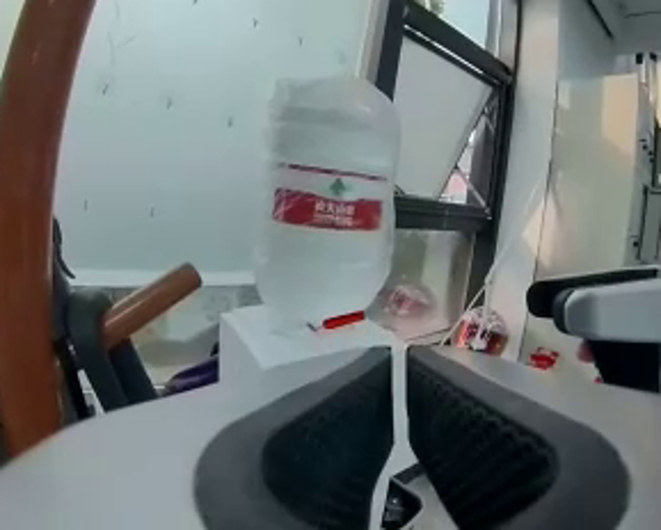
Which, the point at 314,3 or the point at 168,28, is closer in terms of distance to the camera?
the point at 168,28

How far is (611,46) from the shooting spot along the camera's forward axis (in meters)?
1.751

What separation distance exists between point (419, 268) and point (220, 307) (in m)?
1.106

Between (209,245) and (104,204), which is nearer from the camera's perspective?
(104,204)

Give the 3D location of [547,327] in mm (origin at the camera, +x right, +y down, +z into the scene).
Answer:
(1023, 351, 1490)

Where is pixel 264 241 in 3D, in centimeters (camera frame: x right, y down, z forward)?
(-11.7, -4.0, 61.8)

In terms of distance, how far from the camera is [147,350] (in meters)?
1.111

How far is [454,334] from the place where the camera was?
1.651 meters

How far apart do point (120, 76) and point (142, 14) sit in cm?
18.4

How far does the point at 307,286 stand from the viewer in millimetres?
612

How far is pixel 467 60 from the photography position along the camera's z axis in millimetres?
1349

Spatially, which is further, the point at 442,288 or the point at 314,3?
the point at 442,288

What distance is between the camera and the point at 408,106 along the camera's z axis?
1361 millimetres

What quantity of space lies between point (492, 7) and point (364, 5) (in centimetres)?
103.4

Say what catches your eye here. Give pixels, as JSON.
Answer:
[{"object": "pole", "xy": [35, 167]}]

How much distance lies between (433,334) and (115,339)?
193.0 cm

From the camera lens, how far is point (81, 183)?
82.6cm

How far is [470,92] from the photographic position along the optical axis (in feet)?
4.970
